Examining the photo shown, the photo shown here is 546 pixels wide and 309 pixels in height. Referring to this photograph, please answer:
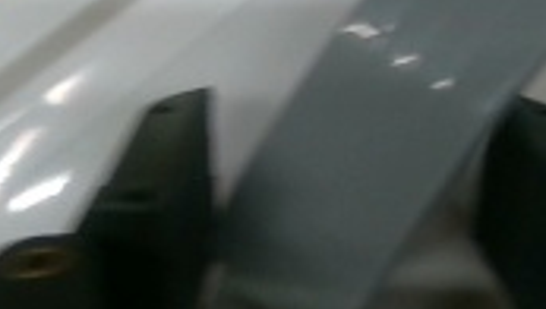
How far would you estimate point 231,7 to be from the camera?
0.463 feet

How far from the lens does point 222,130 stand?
0.128 meters

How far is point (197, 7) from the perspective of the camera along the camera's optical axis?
14.1 cm

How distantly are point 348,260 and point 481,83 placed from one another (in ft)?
0.090

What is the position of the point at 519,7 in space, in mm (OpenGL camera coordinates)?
(30, 18, -83)

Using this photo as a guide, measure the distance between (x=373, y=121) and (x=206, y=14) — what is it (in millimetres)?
66

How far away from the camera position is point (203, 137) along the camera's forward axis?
0.091 metres

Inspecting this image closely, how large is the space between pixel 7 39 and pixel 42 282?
0.251ft

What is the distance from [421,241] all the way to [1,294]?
0.075 meters

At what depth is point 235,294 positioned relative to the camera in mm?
83

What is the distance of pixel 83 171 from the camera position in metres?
0.123

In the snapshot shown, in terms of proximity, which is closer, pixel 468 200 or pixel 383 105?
pixel 383 105

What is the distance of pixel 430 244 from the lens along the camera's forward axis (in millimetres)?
119

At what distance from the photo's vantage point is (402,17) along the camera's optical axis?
8.7 centimetres

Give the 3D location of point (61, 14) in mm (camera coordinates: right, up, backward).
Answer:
(-40, 27, -131)

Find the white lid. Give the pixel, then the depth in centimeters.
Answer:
(83, 83), 13.1 centimeters

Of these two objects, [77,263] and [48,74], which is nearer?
[77,263]

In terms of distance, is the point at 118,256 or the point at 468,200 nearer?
the point at 118,256
